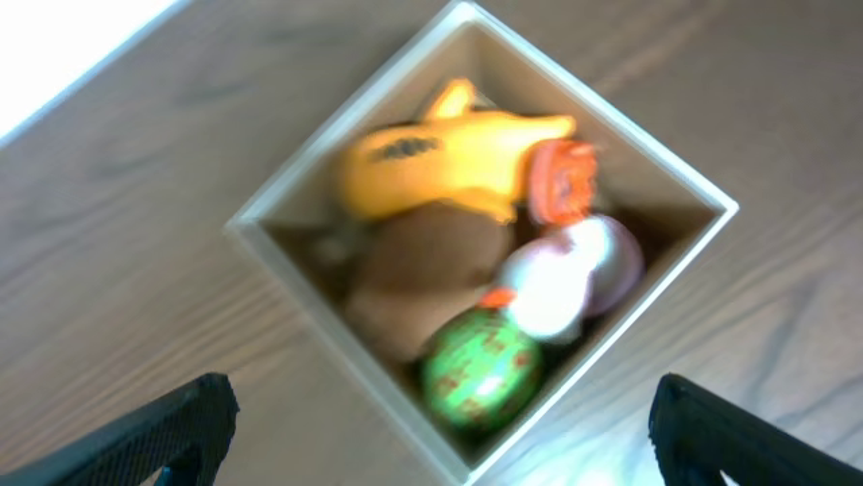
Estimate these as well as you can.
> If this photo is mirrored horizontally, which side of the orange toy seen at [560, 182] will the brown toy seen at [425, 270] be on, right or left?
Right.
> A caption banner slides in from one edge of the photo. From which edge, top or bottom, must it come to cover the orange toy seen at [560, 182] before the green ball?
Top.
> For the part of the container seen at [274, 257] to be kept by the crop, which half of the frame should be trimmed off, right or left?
Right.
